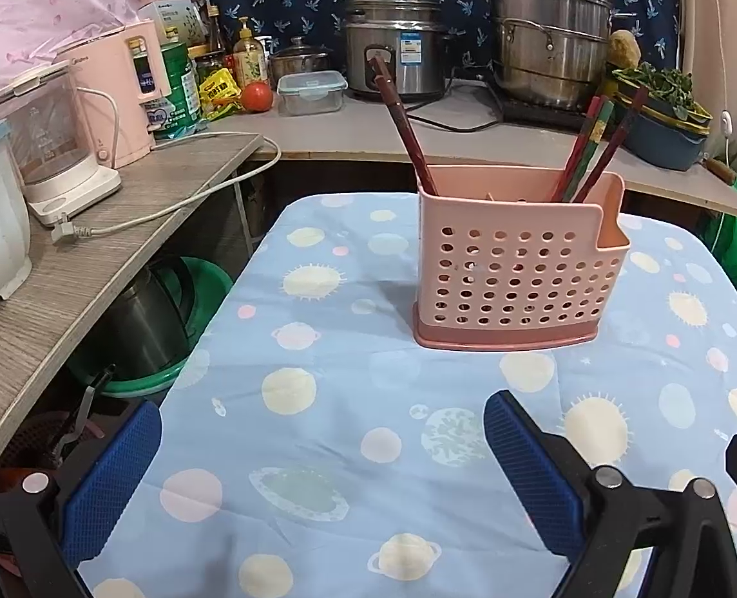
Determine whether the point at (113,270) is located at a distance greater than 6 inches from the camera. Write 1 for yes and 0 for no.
1
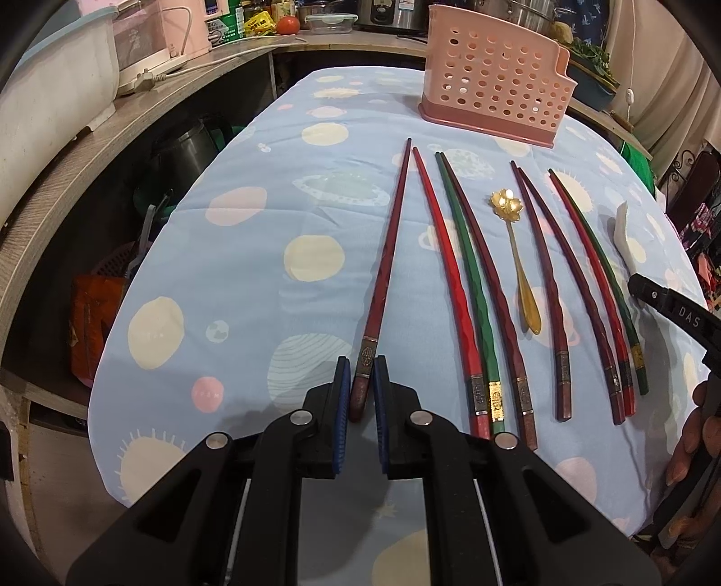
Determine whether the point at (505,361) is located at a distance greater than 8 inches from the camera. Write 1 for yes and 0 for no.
0
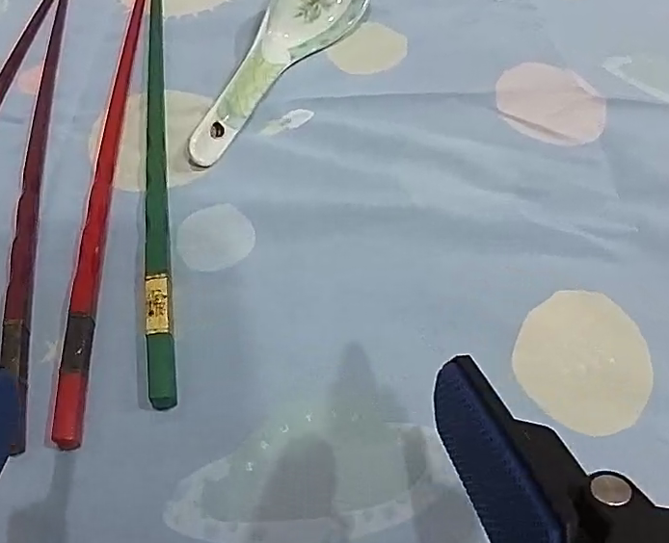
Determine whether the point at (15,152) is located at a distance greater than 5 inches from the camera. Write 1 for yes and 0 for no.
1
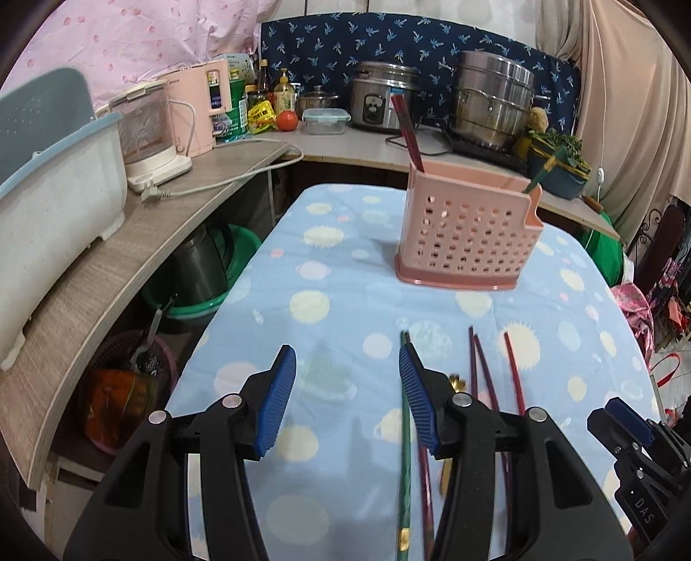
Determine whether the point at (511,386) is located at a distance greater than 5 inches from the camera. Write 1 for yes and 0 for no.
1
